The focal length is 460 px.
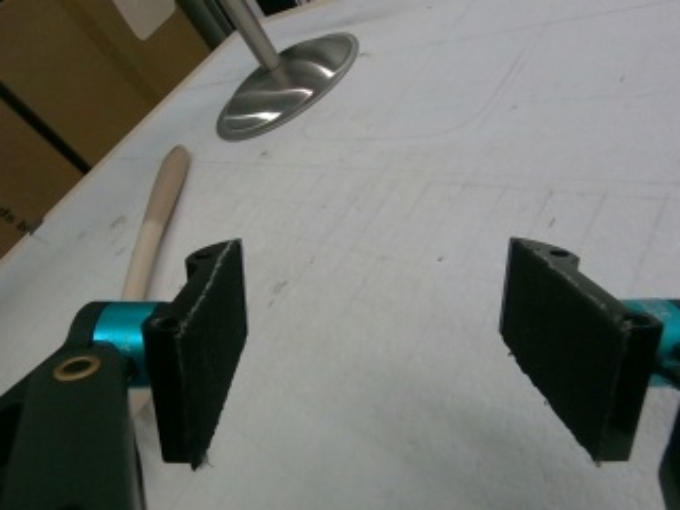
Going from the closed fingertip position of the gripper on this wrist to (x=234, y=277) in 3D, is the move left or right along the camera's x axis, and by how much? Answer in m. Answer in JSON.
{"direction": "left", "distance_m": 0.029}

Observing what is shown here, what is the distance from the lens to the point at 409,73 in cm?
31.3

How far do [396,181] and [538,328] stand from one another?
0.527 ft

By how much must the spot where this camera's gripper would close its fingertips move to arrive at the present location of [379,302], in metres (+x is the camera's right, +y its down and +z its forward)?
(0.011, 0.014, 0.082)

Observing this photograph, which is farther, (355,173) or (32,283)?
(32,283)

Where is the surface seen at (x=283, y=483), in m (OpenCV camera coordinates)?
(-0.020, 0.081, 0.162)

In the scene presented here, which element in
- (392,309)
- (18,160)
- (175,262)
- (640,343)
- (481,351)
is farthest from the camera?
(18,160)

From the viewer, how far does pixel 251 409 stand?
0.625 feet

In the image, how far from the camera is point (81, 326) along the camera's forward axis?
78 millimetres

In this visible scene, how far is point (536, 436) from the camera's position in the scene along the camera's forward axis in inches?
5.27

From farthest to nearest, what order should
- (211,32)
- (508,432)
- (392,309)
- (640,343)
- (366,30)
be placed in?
(211,32) → (366,30) → (392,309) → (508,432) → (640,343)

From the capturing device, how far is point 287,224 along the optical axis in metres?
0.266

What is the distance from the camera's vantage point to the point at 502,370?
0.495 feet

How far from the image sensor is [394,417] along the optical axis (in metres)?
0.158

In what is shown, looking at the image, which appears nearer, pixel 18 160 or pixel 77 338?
pixel 77 338

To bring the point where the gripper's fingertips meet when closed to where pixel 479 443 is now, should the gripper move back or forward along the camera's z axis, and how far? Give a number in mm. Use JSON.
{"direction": "forward", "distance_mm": 28}

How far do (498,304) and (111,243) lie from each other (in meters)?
0.324

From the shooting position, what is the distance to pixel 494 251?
18.3cm

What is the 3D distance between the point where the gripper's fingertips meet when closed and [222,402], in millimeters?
44

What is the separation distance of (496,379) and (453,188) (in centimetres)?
9.9

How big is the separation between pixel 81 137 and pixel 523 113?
191.3 centimetres

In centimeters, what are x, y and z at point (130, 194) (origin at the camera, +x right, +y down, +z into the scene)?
(-19.8, -5.7, 42.9)

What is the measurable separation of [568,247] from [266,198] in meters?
0.185

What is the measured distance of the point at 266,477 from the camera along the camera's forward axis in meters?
0.167

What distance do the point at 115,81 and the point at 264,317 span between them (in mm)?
1916

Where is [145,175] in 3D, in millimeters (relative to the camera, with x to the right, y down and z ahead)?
(-190, -78, 444)

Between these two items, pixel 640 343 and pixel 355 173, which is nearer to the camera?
pixel 640 343
